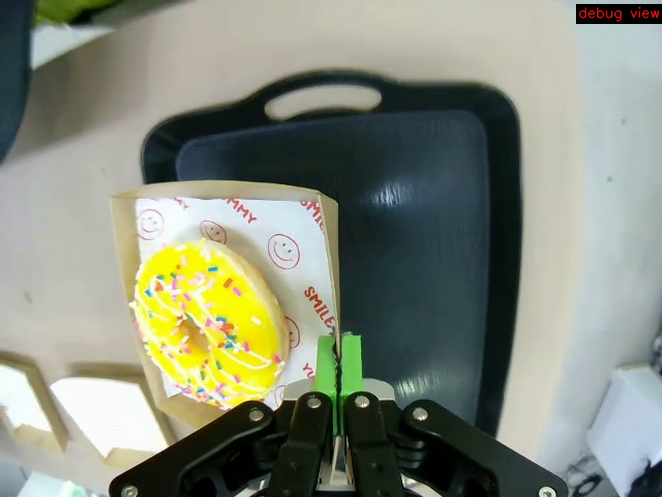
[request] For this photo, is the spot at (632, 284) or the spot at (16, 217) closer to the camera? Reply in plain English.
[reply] The spot at (16, 217), it seems.
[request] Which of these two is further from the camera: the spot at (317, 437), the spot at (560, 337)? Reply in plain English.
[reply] The more distant is the spot at (560, 337).
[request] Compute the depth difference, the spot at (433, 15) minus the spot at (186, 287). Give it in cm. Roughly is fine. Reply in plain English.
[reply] By about 8 centimetres.
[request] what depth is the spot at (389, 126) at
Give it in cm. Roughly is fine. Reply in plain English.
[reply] About 27 centimetres from the camera.
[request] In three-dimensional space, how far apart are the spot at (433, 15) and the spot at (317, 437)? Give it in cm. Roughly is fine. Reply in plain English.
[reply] About 29 centimetres, straight-line.
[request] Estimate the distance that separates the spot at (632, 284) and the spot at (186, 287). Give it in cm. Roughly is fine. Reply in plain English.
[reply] Best guess: 172 centimetres.
